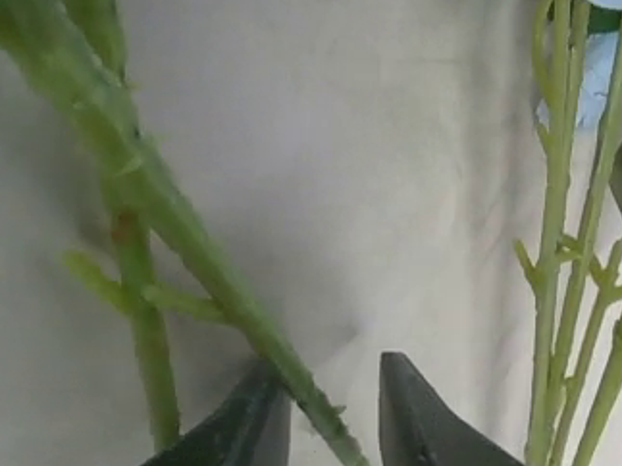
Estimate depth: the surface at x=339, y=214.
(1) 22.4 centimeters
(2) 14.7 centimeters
2
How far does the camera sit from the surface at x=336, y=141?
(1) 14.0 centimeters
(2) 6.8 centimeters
1
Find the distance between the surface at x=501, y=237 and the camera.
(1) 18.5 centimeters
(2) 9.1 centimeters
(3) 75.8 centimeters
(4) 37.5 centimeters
1
